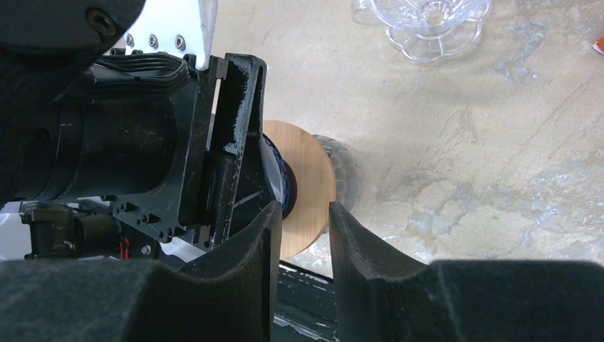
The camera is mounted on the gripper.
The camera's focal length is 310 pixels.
the surface at x=424, y=112 depth	0.315 metres
the surface at x=203, y=236 depth	0.149 metres
the surface at x=365, y=177 depth	0.338 metres
the surface at x=304, y=216 depth	0.248 metres
the surface at x=561, y=163 depth	0.267 metres
